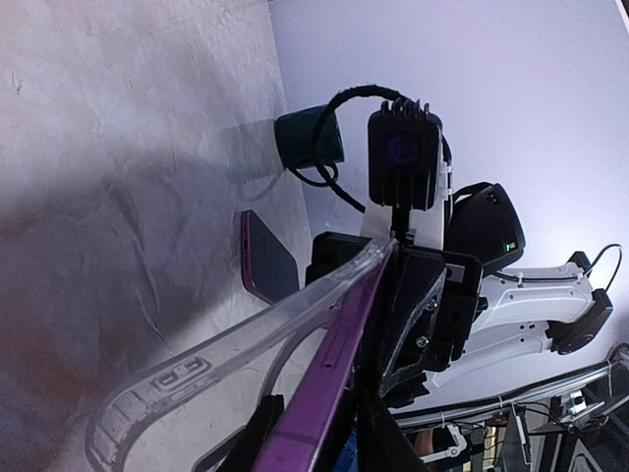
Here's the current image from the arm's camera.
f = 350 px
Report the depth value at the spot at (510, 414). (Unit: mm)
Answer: About 655 mm
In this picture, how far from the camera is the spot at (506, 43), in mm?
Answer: About 606 mm
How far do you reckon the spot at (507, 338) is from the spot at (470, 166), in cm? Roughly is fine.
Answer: About 36 cm
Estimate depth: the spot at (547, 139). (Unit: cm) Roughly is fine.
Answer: About 62 cm
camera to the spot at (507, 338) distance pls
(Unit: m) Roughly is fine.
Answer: About 0.45 m
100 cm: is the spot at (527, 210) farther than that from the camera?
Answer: No
